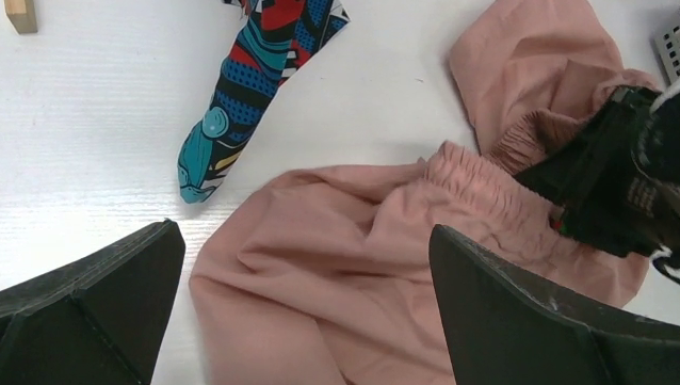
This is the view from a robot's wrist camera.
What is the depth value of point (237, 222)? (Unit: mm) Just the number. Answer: 299
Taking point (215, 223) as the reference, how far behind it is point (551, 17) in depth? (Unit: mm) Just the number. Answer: 63
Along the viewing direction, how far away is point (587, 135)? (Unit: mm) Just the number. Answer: 300
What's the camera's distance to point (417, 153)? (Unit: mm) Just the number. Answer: 389
